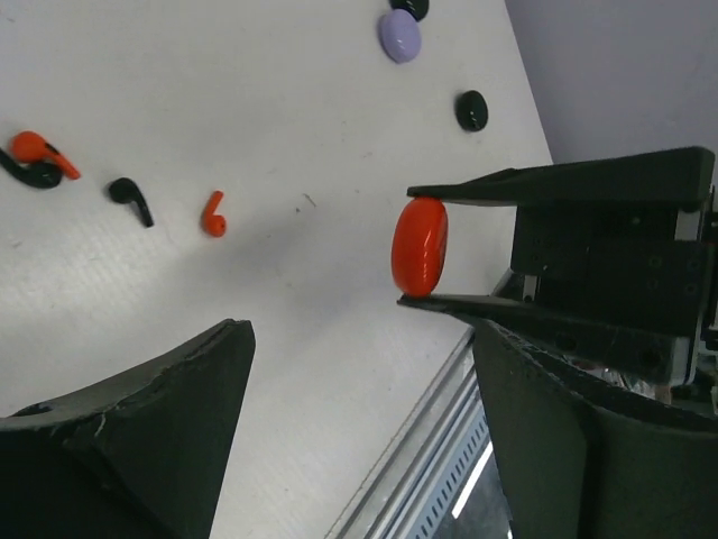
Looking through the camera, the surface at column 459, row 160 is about 21 in away.
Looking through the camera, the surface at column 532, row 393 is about 4 in away.
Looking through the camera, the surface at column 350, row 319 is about 15 in away.
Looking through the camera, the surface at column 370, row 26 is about 17 in away.
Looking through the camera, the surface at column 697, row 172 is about 7 in away.
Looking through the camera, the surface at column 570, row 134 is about 28 in away.
